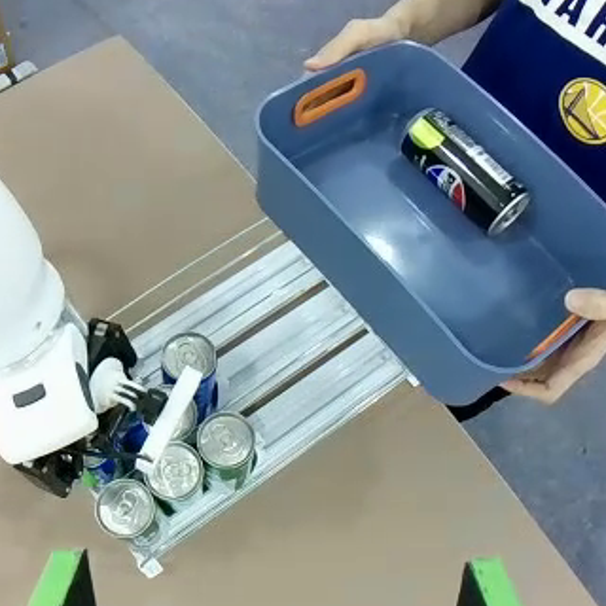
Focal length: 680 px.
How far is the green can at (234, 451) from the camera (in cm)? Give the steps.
Actual span ≈ 5.0 cm
Opposite edges: (199, 451), (256, 451)
Apparent span = 256 - 199 = 57 px
Distance from the camera = focal length · actual span / apparent span = 680 · 5.0 / 57 = 59.6 cm
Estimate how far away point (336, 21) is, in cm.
208.0
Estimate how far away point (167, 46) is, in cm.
200.7
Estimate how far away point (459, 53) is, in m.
2.09
